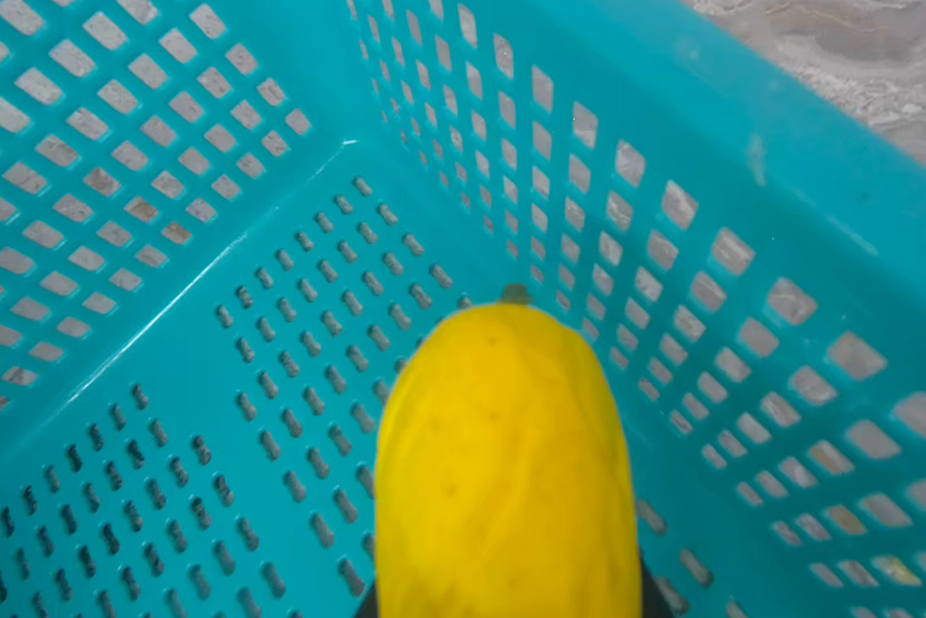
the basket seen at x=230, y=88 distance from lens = 0.183 meters.
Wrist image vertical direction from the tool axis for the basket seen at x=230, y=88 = Up.
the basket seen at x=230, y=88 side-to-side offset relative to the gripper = Left: 0.092 meters.
